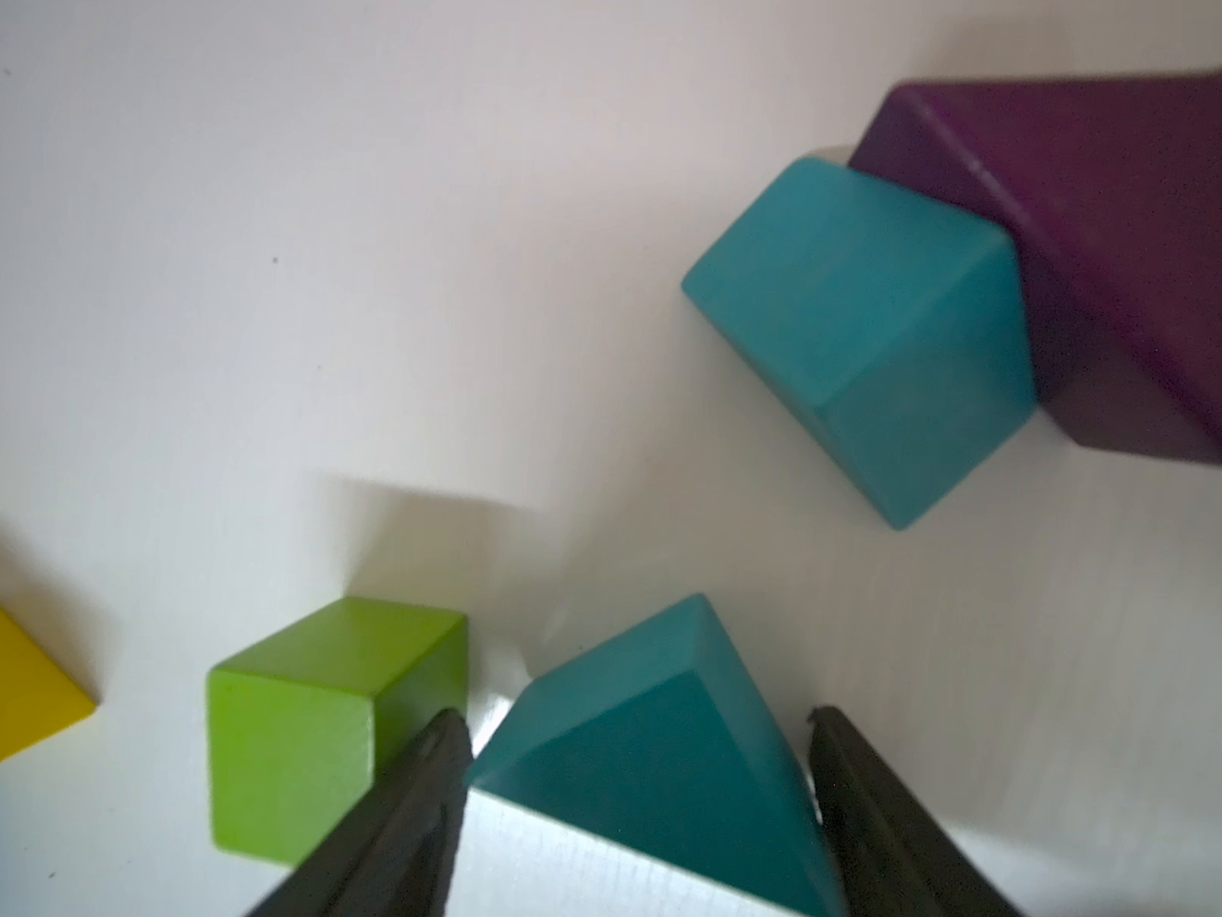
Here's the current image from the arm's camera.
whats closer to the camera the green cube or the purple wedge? The purple wedge is in front.
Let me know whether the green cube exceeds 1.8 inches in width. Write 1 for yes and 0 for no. 0
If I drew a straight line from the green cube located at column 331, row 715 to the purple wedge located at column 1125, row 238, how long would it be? Estimated: 4.8 inches.
